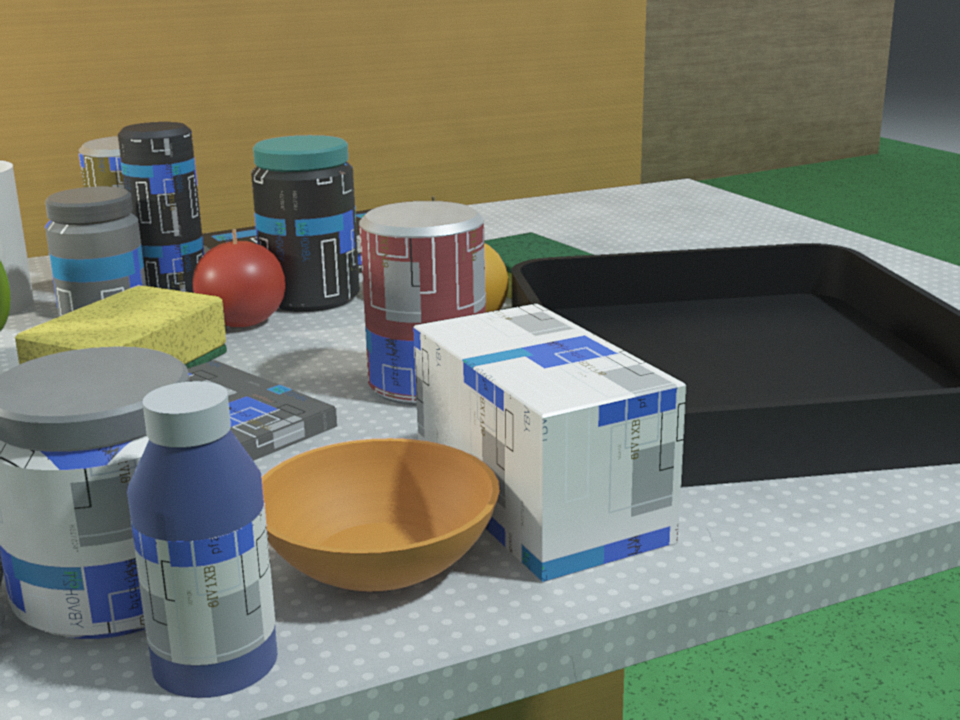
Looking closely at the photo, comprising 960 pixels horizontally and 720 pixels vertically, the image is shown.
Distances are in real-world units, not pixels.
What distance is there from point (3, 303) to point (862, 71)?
5.631m

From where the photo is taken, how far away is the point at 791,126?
18.429 ft

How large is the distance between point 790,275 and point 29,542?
604 millimetres

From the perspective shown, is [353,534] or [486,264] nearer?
[353,534]

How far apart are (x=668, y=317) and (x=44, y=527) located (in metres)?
0.500

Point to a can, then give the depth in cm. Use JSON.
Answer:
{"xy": [164, 200], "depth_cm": 85.3}

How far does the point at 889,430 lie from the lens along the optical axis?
0.601 metres

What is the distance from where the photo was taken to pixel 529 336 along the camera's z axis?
57.4 cm

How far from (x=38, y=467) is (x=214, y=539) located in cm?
8.1

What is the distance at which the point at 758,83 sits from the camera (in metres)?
5.433

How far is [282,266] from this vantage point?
0.857m

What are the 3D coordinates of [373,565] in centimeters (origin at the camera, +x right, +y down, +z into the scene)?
(-4.3, 8.3, 47.2)

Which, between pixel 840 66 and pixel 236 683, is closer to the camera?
pixel 236 683

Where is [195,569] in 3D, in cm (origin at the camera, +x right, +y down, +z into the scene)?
(-10.3, 7.5, 42.0)

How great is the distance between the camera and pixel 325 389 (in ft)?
2.387

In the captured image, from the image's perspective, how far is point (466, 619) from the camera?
0.486m

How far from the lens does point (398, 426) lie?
67.3 centimetres
